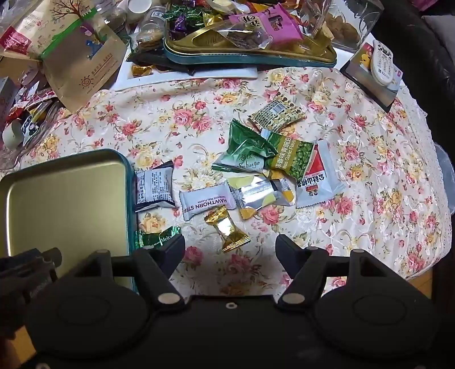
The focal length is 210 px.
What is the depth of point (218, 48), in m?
0.249
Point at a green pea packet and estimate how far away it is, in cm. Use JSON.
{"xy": [293, 158], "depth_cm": 24.4}
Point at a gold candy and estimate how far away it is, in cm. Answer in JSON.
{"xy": [233, 237], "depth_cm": 23.3}
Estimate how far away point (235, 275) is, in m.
0.230
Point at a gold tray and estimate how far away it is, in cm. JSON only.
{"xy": [71, 204], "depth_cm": 23.3}
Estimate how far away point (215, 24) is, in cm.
24.6
